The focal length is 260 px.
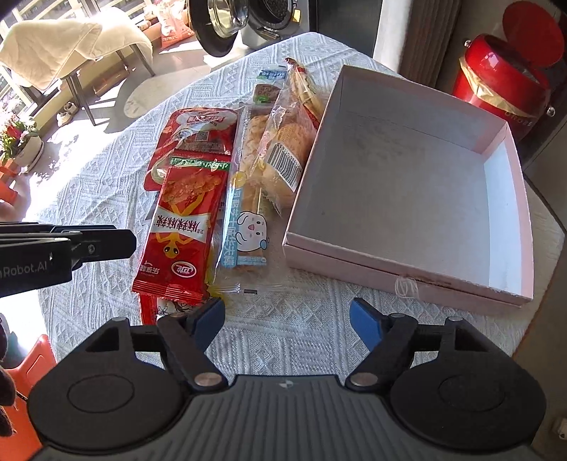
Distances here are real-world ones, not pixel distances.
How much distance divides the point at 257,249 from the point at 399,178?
0.16 meters

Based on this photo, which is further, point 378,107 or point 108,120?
point 108,120

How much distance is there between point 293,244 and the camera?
0.594ft

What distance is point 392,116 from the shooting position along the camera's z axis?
266mm

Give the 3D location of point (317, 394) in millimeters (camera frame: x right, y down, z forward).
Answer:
(7, 35, 52)

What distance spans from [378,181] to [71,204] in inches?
15.31

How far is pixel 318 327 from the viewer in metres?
0.20

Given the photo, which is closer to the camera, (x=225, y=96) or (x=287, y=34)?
(x=225, y=96)

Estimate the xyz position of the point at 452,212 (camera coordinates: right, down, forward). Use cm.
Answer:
(16.6, -2.7, 22.8)

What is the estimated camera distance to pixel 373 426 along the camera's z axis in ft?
0.14

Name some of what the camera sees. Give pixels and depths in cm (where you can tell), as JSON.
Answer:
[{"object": "rabbit", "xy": [244, 212], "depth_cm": 21.9}, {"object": "red bin", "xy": [503, 85]}, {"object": "red spicy-strip packet", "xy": [184, 227], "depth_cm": 21.9}, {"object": "bun packet", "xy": [283, 152], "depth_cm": 19.2}, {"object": "orange stool", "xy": [21, 372]}]

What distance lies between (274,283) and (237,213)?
0.216ft

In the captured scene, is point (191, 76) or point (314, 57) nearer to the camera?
point (314, 57)

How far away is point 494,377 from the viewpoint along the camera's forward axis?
0.148ft

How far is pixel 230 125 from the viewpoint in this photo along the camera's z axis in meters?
0.27

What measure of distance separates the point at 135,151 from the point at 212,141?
0.13 metres

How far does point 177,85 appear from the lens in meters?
1.17

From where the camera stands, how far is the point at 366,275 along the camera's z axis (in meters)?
0.19
